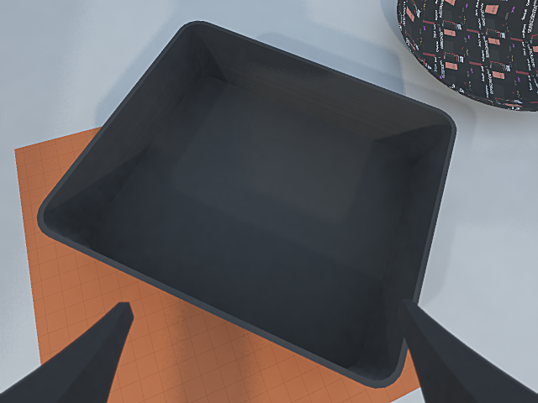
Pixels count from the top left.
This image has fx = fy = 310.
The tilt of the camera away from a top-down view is 22°.
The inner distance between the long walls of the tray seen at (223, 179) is 22.5cm.
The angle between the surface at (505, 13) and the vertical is 57°.
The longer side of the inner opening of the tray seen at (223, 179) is 26.0cm.
